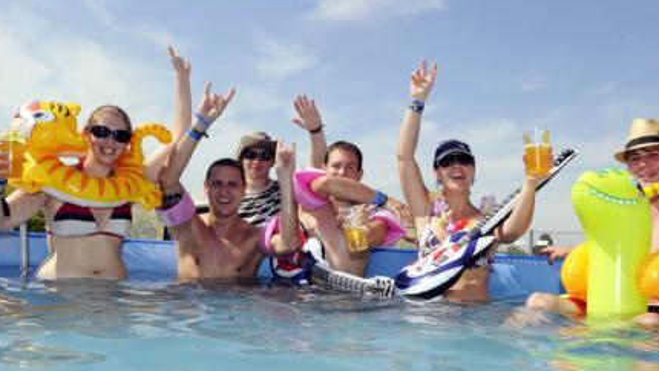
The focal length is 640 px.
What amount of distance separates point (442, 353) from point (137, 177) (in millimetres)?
3023

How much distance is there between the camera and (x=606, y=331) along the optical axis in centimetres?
312

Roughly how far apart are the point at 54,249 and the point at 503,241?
3.25 metres

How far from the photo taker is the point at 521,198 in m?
4.03

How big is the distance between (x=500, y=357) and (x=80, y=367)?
152 centimetres

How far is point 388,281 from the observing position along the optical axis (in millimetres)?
4606

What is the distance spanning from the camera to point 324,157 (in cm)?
573

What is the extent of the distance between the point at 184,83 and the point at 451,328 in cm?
322

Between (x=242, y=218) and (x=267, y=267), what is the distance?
893mm

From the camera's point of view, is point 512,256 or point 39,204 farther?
point 512,256

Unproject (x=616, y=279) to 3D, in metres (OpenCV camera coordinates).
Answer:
(1.62, 0.53, 3.53)

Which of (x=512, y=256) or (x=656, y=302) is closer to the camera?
(x=656, y=302)

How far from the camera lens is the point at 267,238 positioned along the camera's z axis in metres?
5.10

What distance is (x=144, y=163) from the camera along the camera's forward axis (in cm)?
499

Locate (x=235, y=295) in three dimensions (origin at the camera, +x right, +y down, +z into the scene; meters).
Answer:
(-0.64, 0.75, 4.40)

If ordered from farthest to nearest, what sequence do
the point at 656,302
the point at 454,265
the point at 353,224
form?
the point at 353,224 > the point at 454,265 > the point at 656,302

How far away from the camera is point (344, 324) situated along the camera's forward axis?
3.30 m

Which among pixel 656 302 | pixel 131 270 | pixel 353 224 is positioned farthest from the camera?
pixel 131 270

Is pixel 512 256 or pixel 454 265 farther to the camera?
pixel 512 256

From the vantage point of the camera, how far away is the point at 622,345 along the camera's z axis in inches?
109

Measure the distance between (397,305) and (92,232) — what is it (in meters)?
2.28

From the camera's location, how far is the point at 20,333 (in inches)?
107

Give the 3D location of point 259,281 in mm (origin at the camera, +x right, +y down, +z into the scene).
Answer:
(-592, 817, 5486)
